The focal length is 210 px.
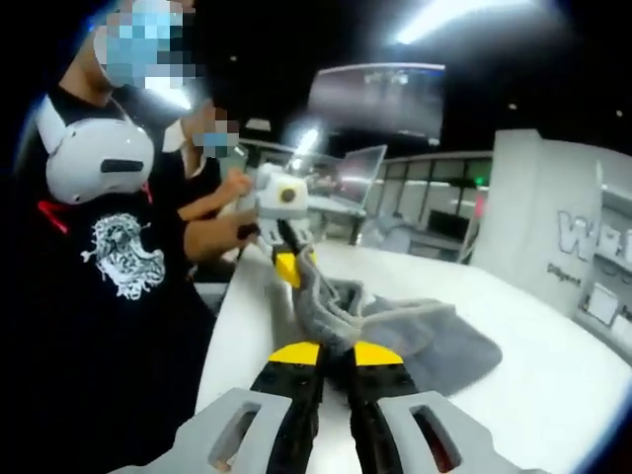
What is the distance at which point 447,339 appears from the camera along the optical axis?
24.7 cm

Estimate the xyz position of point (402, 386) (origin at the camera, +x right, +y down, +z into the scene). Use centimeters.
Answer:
(2.9, 5.5, 6.4)

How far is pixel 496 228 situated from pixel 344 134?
2.513 m

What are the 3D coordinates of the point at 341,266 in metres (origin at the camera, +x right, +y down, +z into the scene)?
(0.033, 0.052, 0.517)

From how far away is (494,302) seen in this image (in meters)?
0.471

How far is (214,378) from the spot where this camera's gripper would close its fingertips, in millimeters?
120

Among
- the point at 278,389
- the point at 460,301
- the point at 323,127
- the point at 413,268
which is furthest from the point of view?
the point at 323,127

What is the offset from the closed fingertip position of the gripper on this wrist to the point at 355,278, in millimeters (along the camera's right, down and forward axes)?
(48, 18, 322)

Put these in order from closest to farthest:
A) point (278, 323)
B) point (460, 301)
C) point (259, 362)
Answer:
point (259, 362) → point (278, 323) → point (460, 301)

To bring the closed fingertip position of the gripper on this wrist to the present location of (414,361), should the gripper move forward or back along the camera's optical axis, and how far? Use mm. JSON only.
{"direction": "forward", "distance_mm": 76}

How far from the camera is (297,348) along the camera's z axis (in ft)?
0.325

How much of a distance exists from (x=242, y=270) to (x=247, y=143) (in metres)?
4.786

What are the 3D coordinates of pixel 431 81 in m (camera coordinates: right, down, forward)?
(0.369, -0.586, 0.509)

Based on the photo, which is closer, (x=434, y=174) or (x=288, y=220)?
(x=288, y=220)

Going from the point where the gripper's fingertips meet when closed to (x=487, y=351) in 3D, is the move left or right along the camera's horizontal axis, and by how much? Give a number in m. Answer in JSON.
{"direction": "right", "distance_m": 0.228}

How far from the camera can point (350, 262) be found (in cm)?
56.5

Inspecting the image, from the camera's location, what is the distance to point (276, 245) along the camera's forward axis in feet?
0.873

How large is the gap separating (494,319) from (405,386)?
48.3 cm

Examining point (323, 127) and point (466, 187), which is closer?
point (323, 127)

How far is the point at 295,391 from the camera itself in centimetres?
6.2

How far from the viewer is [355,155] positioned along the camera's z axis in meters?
0.864

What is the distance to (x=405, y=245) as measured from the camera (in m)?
2.270

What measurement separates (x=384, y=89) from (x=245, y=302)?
2.722 ft

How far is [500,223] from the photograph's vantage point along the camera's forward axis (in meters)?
2.029

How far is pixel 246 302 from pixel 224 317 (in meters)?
0.048

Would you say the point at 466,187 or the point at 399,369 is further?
the point at 466,187

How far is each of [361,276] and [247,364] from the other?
0.347 metres
